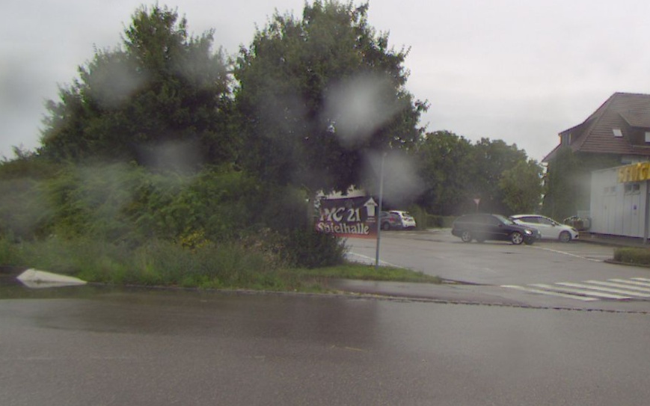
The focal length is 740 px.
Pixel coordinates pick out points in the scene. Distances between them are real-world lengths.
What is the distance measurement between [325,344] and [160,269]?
5.09 meters

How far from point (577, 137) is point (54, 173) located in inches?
1828

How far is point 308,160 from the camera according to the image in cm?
1750

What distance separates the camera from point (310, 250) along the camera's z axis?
1746cm

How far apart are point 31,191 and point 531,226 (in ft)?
76.5

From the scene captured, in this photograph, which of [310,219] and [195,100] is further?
[195,100]

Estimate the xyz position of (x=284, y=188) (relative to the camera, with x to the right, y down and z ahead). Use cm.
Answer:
(-110, -37, 2029)

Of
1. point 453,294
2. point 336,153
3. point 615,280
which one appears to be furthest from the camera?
point 336,153

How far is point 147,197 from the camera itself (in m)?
18.3

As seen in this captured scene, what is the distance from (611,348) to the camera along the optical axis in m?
7.36

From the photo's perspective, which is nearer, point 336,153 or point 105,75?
point 336,153

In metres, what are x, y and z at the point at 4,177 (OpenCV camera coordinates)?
(-9.29, -0.69, 22.16)

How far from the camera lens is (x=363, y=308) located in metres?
17.2

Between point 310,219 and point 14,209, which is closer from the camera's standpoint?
point 310,219

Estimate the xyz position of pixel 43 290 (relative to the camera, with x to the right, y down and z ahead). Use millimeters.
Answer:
(-5123, 1549, 13882)

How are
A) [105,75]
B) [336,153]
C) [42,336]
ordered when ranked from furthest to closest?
1. [105,75]
2. [336,153]
3. [42,336]

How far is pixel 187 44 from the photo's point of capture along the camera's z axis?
21659 millimetres

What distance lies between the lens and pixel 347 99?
16.1 meters

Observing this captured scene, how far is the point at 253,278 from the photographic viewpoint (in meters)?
13.2

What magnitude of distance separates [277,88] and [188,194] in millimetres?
3990

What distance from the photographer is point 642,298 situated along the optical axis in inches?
481

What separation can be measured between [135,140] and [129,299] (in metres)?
9.11

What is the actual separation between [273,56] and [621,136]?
49.1 metres
